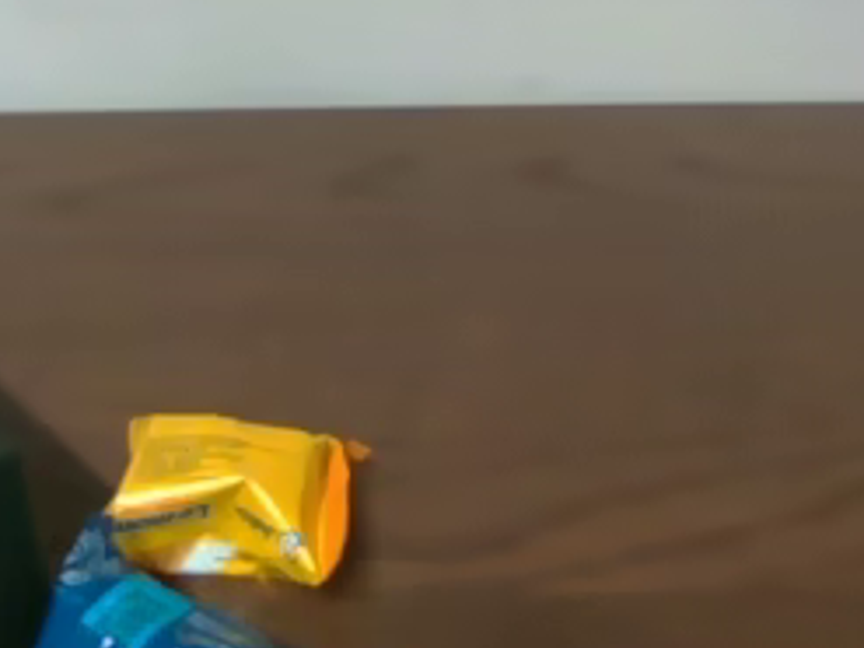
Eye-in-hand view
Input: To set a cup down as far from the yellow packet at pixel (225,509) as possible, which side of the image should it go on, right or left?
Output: Right.
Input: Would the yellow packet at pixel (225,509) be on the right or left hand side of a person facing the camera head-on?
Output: Right.
